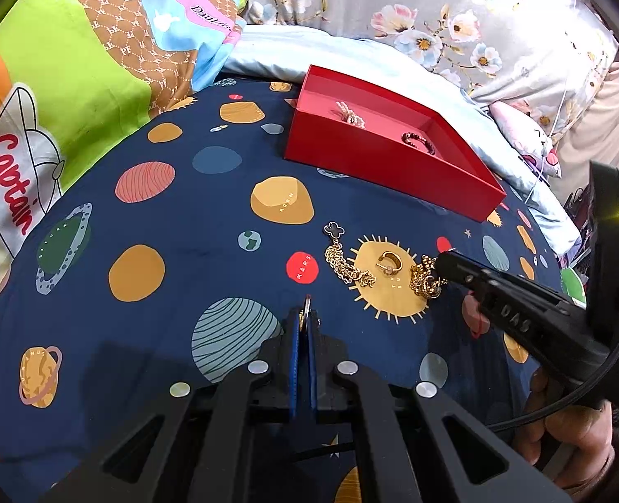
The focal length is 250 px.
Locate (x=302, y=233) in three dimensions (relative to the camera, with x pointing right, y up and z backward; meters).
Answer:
(-0.004, 0.012, -0.166)

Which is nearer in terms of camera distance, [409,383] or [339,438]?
[339,438]

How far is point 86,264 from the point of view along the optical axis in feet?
0.35

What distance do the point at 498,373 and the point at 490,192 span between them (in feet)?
0.59

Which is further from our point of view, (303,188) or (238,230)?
(303,188)

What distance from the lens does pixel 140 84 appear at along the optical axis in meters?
0.18

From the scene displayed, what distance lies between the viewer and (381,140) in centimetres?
18.8

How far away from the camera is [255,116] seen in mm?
256

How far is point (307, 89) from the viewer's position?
0.35m

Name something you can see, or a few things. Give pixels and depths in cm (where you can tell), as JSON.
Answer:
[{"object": "black clover", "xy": [334, 230], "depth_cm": 17.6}, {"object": "gold hoop earring", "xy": [390, 262]}, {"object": "red tray", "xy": [385, 165], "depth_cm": 20.8}, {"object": "small ring", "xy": [305, 308]}]

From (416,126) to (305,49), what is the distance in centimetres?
32.4

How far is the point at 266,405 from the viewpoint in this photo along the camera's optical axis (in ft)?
0.21

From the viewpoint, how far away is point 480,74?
77.8 cm

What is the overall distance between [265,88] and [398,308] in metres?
0.36

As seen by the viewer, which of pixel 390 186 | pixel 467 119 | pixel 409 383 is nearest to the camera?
pixel 409 383

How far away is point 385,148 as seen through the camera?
0.20 meters

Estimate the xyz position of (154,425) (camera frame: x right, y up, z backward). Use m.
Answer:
(-0.044, -0.050, -0.050)

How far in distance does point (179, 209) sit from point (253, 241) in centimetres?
5.5
